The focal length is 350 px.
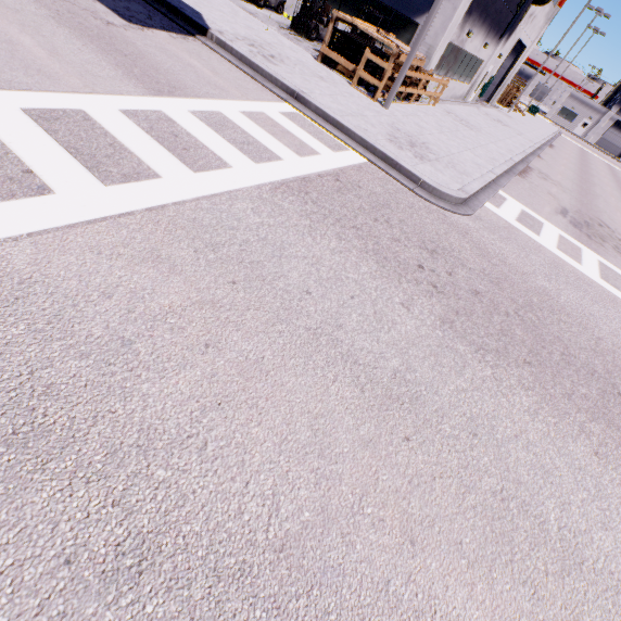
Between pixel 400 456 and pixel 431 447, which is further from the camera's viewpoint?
pixel 431 447

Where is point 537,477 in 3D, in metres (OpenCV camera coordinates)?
(2.53, 1.86, 3.85)

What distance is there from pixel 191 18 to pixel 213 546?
13626 mm

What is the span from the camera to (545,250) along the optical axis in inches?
386

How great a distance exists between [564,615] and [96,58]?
34.2ft

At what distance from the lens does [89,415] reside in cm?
249

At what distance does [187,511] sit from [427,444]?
7.82 ft

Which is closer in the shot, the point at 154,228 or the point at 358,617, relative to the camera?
the point at 358,617

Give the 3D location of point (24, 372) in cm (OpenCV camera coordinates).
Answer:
(-212, 47, 251)

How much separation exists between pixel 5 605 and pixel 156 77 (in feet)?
28.1

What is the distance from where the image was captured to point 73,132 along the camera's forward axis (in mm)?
4805

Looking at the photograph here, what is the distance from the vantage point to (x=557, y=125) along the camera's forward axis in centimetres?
6456

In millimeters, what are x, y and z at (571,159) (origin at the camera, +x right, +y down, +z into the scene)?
(22871, -13220, 31439)

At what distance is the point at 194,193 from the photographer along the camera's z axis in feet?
16.3

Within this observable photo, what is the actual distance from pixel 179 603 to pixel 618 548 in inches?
172

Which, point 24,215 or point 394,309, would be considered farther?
point 394,309

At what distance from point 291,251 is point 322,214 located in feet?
4.85

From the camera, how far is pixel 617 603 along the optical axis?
316 cm

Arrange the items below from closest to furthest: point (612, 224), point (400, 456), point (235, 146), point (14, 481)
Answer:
point (14, 481) < point (400, 456) < point (235, 146) < point (612, 224)

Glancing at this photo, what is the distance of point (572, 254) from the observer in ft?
34.8

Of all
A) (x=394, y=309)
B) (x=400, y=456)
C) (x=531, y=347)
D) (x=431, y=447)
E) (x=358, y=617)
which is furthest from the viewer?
(x=531, y=347)

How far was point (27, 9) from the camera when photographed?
7044 mm

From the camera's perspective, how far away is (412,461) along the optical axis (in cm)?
333
